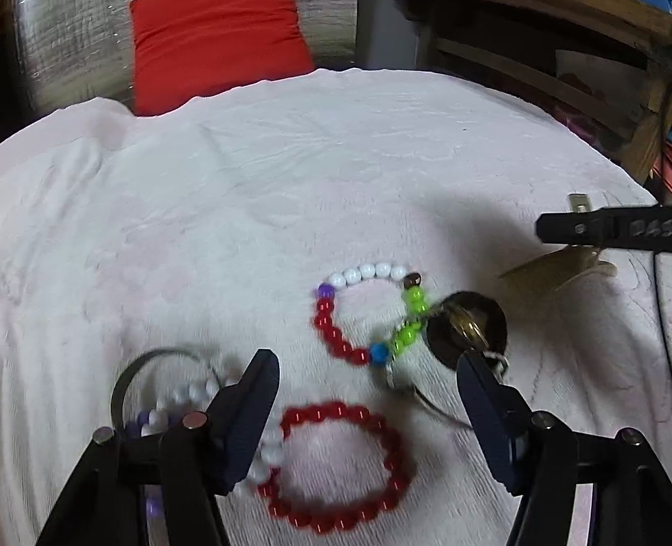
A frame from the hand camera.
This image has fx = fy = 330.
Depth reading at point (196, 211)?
The camera is 23.7 cm from point (196, 211).

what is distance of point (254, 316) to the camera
Its depth is about 17.3 cm.

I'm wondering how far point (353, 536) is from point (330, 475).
Close to 2.9 cm.

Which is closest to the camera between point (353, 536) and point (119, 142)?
Point (353, 536) is closer to the camera.

